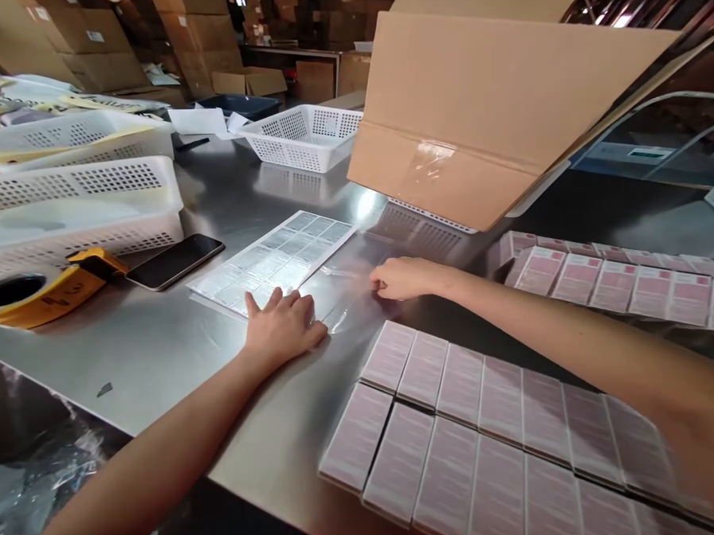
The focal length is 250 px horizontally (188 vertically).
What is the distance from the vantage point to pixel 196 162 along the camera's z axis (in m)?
0.931

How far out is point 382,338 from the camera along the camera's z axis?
327 millimetres

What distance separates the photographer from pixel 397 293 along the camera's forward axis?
13.38 inches

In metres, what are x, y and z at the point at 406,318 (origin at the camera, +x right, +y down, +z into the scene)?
(0.096, 0.136, 0.516)

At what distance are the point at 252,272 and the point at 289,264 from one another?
0.069 meters

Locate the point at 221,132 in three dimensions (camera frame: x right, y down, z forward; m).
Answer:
(-0.500, -0.661, 0.876)

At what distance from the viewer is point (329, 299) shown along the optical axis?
41.7cm

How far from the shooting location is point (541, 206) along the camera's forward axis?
1.083 meters

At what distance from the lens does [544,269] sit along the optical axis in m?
0.435

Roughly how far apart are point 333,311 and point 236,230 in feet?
1.942

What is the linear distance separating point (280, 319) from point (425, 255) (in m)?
0.431

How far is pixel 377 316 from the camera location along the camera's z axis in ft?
1.352

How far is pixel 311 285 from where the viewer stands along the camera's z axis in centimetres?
42.8

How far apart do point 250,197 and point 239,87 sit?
3.079 meters

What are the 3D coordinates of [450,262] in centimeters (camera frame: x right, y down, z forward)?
(21.9, -1.6, 61.8)

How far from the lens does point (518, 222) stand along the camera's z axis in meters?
1.067
